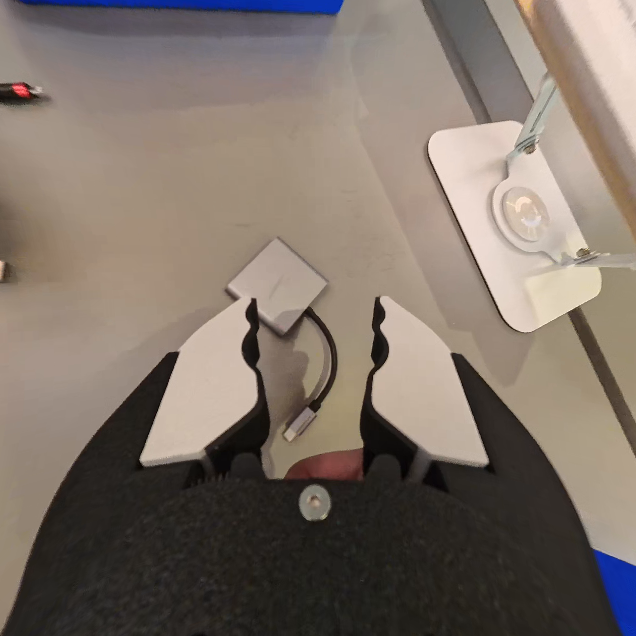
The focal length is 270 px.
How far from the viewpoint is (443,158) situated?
0.275m

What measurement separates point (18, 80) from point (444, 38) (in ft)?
1.368

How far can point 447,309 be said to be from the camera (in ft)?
0.804

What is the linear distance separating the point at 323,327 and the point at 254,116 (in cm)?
18.9

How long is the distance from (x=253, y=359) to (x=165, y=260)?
128 mm

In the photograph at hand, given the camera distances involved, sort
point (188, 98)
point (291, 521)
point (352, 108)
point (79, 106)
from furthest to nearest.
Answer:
point (352, 108), point (188, 98), point (79, 106), point (291, 521)

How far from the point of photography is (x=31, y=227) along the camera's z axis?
0.166m

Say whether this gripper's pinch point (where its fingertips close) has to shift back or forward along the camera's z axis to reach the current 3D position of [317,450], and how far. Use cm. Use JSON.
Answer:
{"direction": "forward", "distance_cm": 4.6}

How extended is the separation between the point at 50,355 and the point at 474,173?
39.0 centimetres

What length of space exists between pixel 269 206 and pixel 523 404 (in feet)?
0.948

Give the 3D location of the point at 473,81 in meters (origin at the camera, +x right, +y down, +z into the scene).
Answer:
(0.187, -0.283, 0.319)

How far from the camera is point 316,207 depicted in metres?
0.227

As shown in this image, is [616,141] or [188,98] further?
[188,98]

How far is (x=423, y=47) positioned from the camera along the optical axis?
0.305 meters

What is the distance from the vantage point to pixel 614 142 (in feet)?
0.477

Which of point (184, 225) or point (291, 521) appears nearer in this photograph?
point (291, 521)

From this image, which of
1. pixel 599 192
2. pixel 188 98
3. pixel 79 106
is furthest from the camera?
pixel 599 192

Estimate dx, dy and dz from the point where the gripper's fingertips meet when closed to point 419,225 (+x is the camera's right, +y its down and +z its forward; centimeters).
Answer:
(9.8, -7.9, 11.1)

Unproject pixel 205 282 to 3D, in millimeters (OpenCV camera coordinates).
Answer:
(-80, -25, 189)

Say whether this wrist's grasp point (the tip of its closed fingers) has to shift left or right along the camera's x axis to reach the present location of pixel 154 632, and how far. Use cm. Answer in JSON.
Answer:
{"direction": "left", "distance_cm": 2.1}

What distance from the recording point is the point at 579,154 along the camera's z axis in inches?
13.79

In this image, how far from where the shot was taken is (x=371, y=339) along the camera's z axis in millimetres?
218

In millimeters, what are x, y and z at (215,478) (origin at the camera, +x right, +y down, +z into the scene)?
(-25, 40, 66)

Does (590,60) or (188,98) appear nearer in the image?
(590,60)

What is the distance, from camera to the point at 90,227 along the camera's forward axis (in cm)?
17.5

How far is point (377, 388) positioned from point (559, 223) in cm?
36.5

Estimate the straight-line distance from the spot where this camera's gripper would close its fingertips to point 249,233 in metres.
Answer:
0.098
